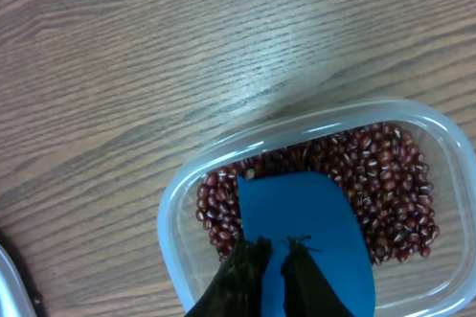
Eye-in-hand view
how far is the bowl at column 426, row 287 in front of gripper along the direction its pointing
I need it in centimeters. Digits only.
9.4
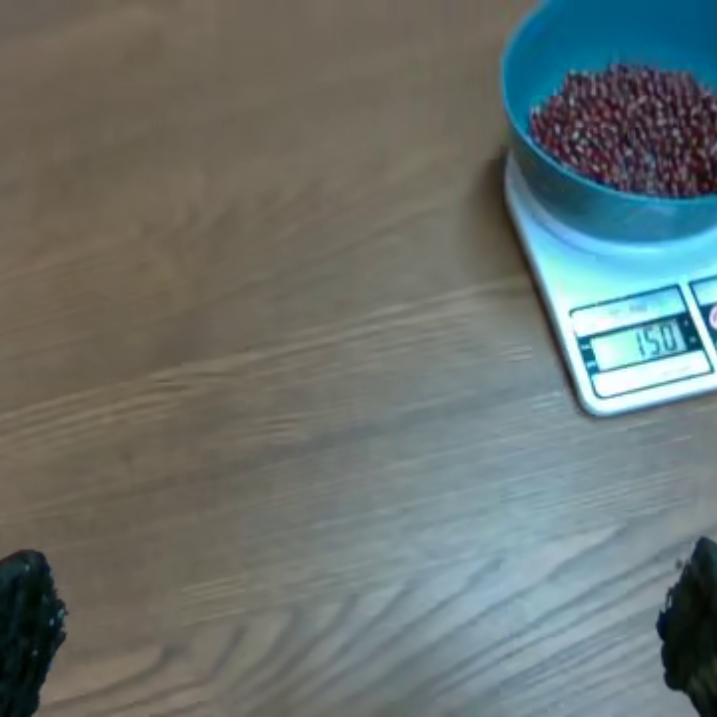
how far is the scale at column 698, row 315 in front of gripper along the direction its pointing
I need it in centimeters. Digits only.
27.2
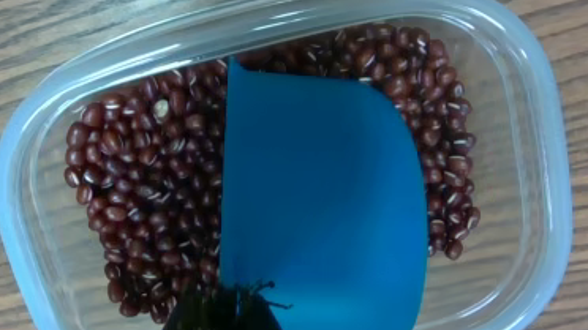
how far is the bowl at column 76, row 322 in front of gripper along the direction its pointing
I need it in centimeters. Digits only.
4.7
